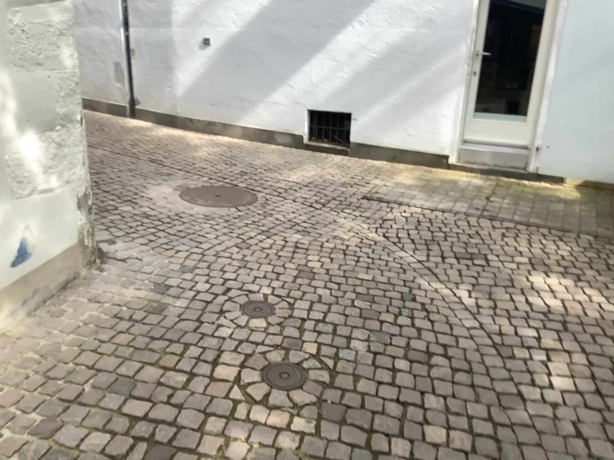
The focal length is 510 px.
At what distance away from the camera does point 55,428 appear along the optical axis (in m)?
1.88

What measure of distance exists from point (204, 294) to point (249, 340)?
0.54m

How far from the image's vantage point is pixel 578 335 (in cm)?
278

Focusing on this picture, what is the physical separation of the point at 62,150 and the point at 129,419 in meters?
1.51

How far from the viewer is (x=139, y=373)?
222 cm

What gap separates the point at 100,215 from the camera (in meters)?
4.02

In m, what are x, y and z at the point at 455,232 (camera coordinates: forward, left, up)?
(4.24, -1.28, -0.02)

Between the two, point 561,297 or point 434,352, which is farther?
point 561,297

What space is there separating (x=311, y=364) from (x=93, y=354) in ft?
3.29

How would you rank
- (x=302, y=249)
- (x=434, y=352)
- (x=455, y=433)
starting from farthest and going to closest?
(x=302, y=249) → (x=434, y=352) → (x=455, y=433)

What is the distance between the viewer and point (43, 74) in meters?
2.49

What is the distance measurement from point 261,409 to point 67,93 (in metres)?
1.91

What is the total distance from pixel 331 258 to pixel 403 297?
684mm

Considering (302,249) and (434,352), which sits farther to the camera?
(302,249)

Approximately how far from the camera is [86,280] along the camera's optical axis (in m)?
2.99

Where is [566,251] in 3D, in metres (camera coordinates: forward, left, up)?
(3.89, -2.02, -0.16)

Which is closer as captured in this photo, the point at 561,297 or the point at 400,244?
the point at 561,297

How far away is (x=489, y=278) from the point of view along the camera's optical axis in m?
3.44

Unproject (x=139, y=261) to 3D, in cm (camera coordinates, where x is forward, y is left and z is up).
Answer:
(331, 106, -20)

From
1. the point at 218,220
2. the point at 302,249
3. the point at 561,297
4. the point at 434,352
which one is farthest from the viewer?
the point at 218,220

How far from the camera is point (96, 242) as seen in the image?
137 inches

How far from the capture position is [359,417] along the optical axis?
2.05m

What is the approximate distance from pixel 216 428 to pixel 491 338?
1.57m
